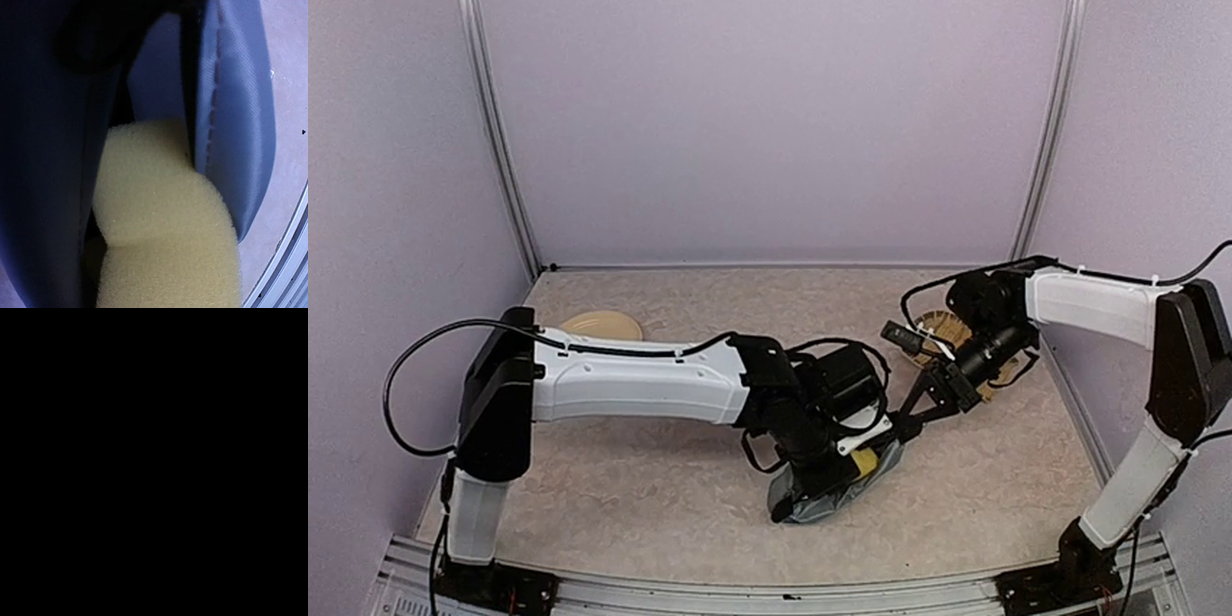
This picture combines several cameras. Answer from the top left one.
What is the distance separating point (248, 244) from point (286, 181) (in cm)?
5.8

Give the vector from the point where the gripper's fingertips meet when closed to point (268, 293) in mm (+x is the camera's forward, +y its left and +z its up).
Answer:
(74, -107, -82)

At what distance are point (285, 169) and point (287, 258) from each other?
8.5cm

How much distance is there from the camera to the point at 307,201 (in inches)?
6.31

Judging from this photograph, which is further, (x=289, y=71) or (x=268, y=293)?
(x=268, y=293)

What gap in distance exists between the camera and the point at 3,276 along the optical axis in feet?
0.492

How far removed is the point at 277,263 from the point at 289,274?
2.5 centimetres

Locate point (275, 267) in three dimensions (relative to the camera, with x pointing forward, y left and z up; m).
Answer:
(0.165, -0.109, -0.102)

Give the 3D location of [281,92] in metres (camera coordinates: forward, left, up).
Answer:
(0.149, -0.096, 0.047)

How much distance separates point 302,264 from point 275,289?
0.035 meters

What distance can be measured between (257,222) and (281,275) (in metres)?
0.072

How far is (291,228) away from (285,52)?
14.5cm

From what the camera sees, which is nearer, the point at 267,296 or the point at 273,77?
the point at 273,77

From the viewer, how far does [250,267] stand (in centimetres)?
16.3

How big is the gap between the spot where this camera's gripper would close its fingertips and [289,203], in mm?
126

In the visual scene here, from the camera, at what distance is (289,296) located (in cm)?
17.1

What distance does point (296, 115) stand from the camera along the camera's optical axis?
5.97 inches

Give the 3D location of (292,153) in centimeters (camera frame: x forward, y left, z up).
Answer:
(15.5, -10.8, 0.0)

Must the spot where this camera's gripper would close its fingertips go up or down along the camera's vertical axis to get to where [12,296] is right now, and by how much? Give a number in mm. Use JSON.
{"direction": "down", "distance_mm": 82}

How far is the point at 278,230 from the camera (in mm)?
161

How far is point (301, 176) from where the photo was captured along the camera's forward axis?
6.20 inches

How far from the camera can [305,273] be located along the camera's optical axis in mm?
168

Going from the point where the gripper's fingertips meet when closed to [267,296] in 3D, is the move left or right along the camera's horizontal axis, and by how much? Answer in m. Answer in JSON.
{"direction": "right", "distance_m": 0.107}

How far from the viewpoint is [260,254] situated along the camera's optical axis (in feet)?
0.532
